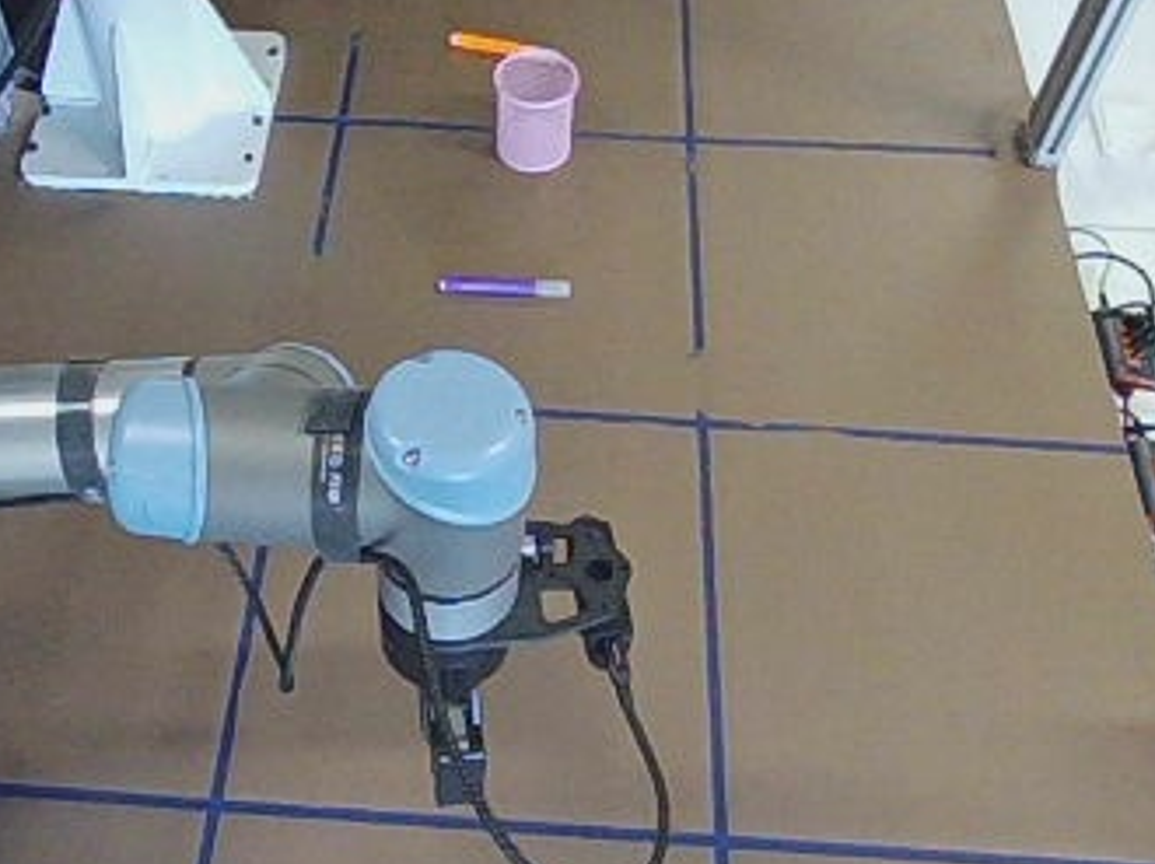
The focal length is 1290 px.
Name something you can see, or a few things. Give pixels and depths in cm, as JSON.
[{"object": "aluminium frame post", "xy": [1044, 138], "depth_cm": 141.0}]
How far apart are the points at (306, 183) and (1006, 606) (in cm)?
83.0
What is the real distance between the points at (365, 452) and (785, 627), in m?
0.646
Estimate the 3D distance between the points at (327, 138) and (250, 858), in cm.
80.9
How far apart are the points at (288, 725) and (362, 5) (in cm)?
94.9
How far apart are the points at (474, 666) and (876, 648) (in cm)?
53.9
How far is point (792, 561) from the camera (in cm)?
115.0
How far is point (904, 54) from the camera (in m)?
1.557
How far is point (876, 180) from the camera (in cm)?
143.2
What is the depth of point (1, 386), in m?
0.718
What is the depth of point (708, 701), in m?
1.071
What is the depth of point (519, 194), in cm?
141.2
